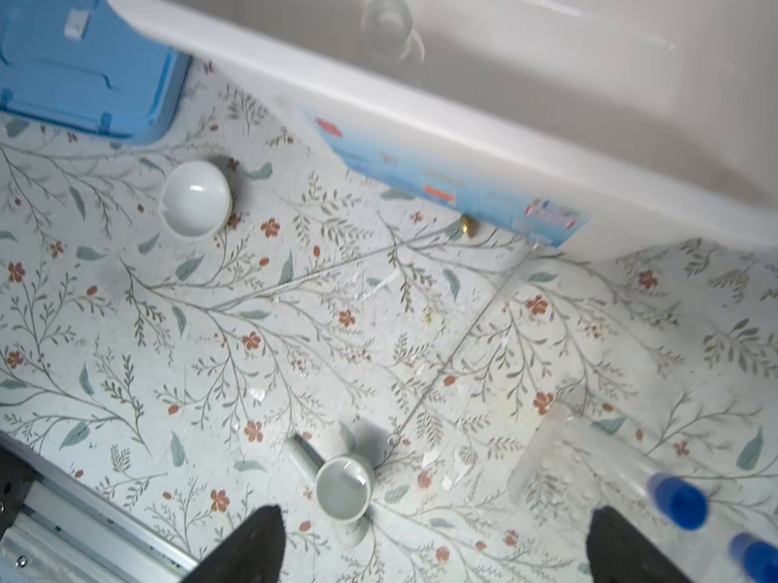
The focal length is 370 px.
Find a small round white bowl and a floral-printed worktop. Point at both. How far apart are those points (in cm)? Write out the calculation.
Small round white bowl: pixel (195, 198), depth ≈ 32.5 cm
Floral-printed worktop: pixel (102, 339), depth ≈ 33.9 cm
Gap across the image ≈ 15.2 cm
Depth gap = 33.9 - 32.5 = 1.4 cm
Total distance = sqrt(gap across the image^2 + depth gap^2) = sqrt(15.2^2 + 1.4^2) = 15.3 cm
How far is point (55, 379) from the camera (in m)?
0.34
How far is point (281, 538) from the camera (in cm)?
9.2
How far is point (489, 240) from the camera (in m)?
0.31
